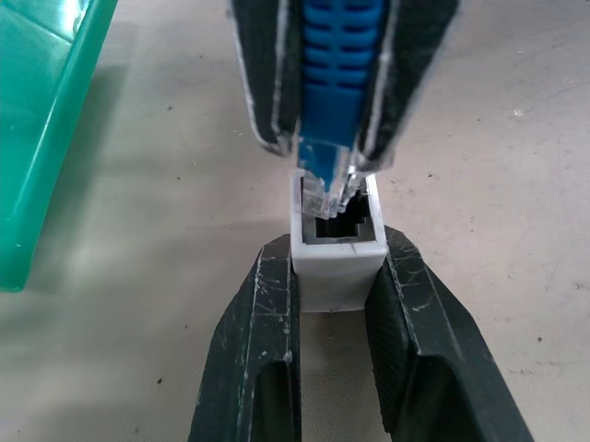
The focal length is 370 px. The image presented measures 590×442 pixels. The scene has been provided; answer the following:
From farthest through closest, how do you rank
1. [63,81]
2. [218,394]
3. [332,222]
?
1. [63,81]
2. [332,222]
3. [218,394]

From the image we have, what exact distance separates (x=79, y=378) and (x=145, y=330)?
0.065 feet

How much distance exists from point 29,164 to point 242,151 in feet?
0.193

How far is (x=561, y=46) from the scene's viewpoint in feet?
0.409

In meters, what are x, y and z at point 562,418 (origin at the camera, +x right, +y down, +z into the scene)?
(0.057, 0.042, 0.077)

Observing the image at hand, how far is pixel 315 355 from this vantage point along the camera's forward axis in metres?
0.085

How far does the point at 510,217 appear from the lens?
0.327 feet

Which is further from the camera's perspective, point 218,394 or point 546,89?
point 546,89

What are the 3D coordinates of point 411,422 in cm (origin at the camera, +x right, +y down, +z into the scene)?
(2.1, 3.6, 6.5)

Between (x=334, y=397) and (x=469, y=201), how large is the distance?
65 millimetres

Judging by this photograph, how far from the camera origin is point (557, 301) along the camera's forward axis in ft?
0.289

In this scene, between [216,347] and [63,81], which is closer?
[216,347]

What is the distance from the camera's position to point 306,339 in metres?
0.087

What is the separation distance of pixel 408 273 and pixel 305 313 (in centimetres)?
3.0

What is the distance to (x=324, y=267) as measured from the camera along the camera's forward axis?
2.94 inches

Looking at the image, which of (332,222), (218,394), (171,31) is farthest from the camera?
(171,31)

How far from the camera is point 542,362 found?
82mm

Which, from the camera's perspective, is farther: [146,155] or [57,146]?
[146,155]

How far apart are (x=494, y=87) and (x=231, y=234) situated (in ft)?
0.325

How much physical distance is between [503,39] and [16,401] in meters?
0.189

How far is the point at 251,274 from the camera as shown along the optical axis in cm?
7.4

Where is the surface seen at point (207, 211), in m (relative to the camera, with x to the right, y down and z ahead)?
(-0.027, -0.003, 0.111)

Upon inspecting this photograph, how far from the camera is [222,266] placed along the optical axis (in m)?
0.101
